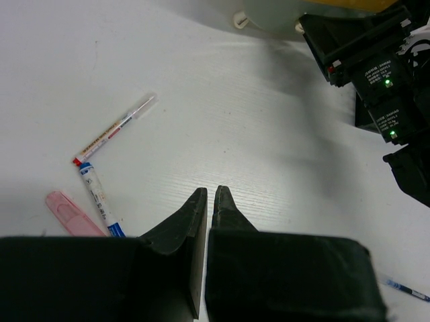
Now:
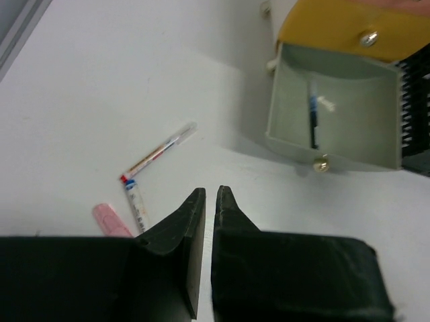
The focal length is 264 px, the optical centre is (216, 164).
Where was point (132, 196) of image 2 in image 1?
[88, 180]
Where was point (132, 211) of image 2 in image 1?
[90, 197]
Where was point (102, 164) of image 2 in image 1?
[49, 147]
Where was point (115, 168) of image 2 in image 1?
[65, 151]
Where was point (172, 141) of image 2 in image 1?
[129, 116]
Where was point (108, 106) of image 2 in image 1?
[49, 78]
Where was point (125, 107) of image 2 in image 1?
[70, 78]
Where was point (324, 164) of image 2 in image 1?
moved
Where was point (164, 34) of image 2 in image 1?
out of view
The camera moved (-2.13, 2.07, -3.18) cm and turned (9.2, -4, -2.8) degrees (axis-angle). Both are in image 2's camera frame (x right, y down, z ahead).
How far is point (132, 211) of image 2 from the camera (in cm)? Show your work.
Match in image 1: (90, 197)
Lens distortion: small
With the camera's turn undone = (90, 197) rotated by (-9.2, 4, 2.8) degrees = (106, 234)
Disparity in x = 106 - 132 = -26 px
Pixels from centre = 106 - 216 = -110 px
Depth = (focal length * move right - pixels from centre * move ahead) / disparity = (264 * (-2.13) - (-110) * (-3.18)) / (-26) = (-562.32 - 349.8) / (-26) = -912.12 / (-26) = 35.1 cm
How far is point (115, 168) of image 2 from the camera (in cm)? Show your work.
Match in image 1: (65, 151)
Lens distortion: small
With the camera's turn undone = (65, 151) rotated by (-9.2, 4, 2.8) degrees = (88, 187)
Disparity in x = 88 - 115 = -27 px
Pixels from centre = 88 - 216 = -128 px
Depth = (focal length * move right - pixels from centre * move ahead) / disparity = (264 * (-2.13) - (-128) * (-3.18)) / (-27) = (-562.32 - 407.04) / (-27) = -969.36 / (-27) = 35.9 cm
